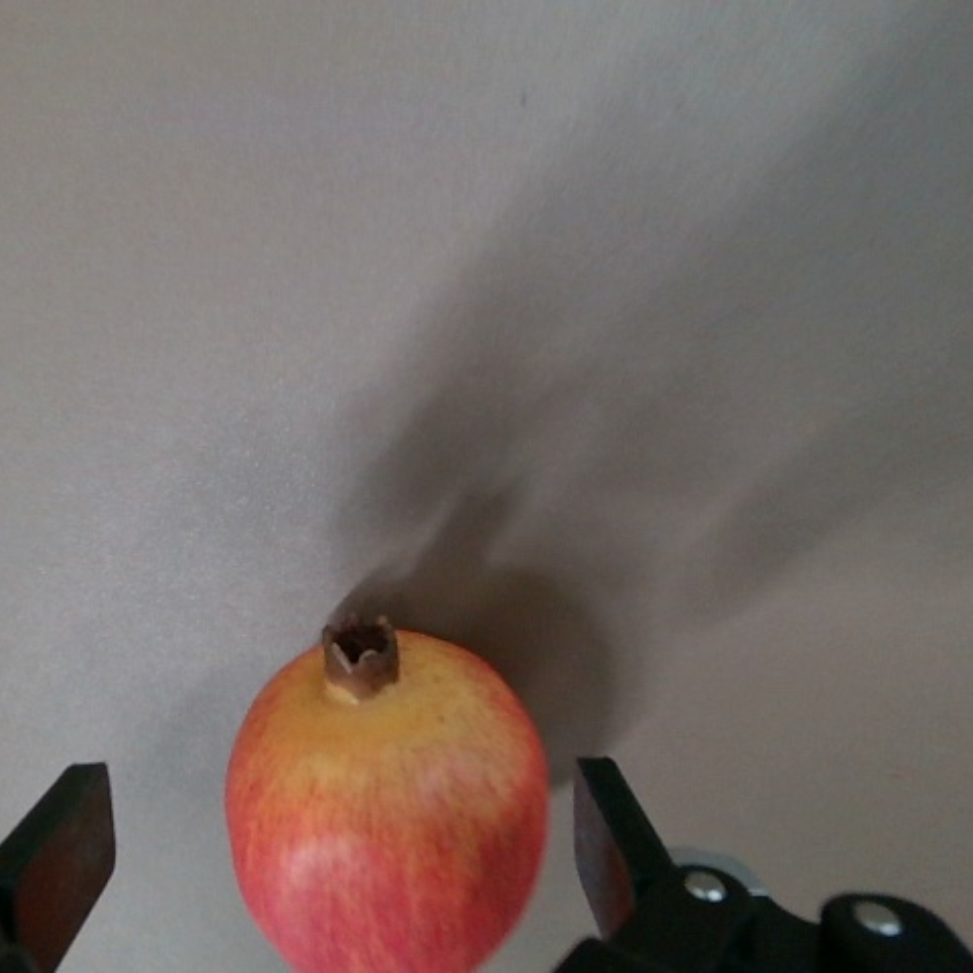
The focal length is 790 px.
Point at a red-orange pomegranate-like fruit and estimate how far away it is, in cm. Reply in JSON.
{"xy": [388, 781], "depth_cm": 15.2}
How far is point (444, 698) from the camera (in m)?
0.164
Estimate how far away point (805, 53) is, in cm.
15.2
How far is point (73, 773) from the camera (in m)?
0.141
